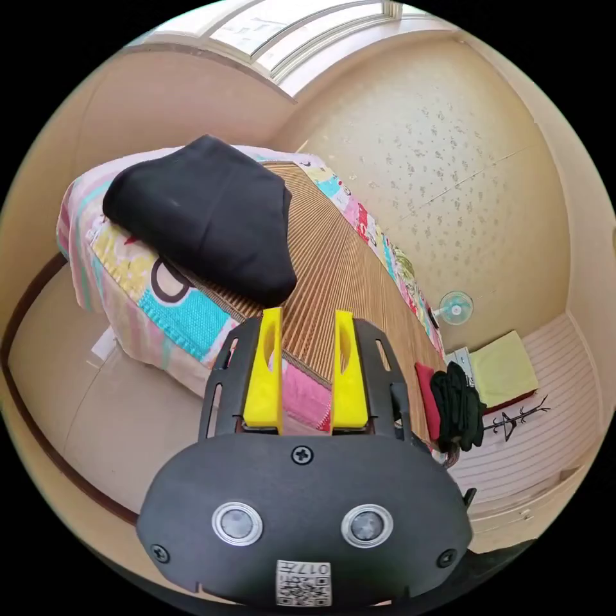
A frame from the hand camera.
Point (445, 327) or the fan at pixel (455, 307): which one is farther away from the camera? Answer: Point (445, 327)
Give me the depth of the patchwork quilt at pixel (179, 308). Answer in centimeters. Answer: Around 23.5cm
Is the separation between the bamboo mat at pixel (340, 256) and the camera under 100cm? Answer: Yes
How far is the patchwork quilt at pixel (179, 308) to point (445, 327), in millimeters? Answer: Around 2975mm
